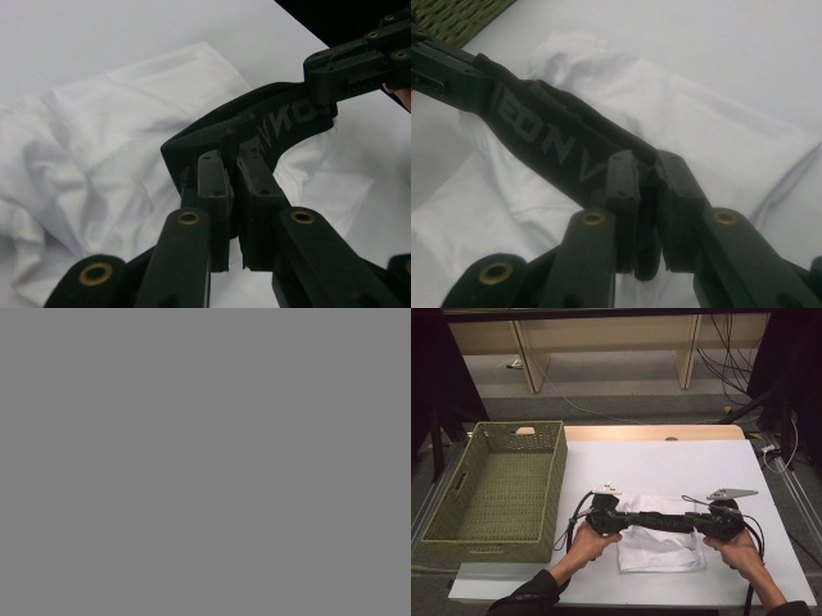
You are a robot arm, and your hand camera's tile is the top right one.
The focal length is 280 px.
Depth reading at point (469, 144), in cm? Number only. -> 24.8
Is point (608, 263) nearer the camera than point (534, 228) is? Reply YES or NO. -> YES
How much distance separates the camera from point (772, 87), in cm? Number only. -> 20.2
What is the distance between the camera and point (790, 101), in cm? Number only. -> 19.3
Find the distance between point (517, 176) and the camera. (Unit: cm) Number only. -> 20.4
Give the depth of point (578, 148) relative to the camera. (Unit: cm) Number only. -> 12.9
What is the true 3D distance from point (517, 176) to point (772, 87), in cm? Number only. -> 19.8
